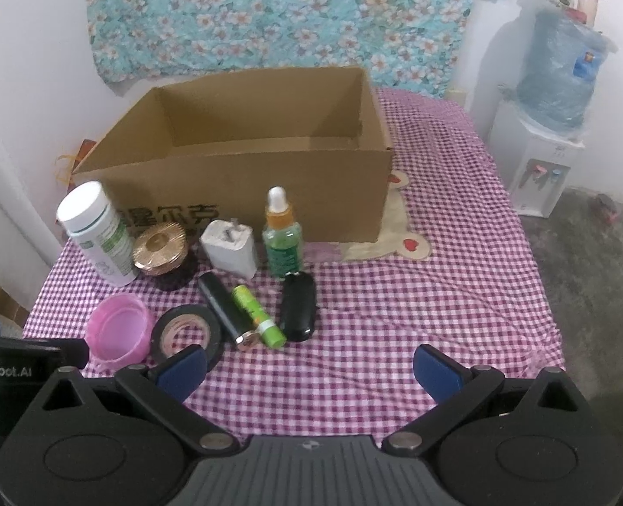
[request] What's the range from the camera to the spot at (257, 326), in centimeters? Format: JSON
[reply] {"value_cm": 25.6}
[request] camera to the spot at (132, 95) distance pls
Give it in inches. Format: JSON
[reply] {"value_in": 38.4}
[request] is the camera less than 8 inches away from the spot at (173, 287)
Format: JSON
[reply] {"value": false}
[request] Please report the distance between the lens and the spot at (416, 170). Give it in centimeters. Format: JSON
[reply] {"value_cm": 39.7}
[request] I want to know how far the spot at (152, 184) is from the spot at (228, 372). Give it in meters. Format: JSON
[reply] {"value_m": 0.176}
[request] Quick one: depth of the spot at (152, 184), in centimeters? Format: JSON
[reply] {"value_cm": 26.2}
